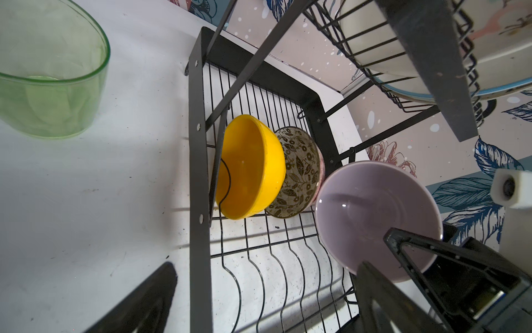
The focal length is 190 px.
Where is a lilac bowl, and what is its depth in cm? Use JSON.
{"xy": [374, 207], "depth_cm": 22.5}
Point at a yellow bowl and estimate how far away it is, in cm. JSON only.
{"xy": [247, 167], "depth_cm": 23.7}
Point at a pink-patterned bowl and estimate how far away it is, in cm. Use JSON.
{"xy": [299, 173], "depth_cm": 29.5}
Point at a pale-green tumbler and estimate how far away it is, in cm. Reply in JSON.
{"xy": [48, 80], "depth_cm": 11.7}
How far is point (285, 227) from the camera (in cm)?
30.2
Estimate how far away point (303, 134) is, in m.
0.263
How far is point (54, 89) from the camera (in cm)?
12.1
